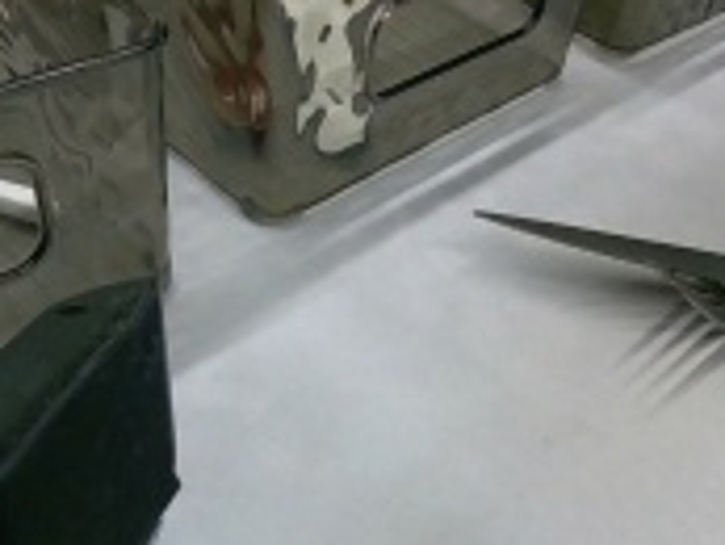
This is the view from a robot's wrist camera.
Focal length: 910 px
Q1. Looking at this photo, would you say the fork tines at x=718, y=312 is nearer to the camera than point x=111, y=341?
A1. No

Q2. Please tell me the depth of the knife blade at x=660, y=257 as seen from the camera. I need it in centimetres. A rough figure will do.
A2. Around 26 centimetres

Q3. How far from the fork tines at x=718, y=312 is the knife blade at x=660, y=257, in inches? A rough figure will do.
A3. Around 1 inch

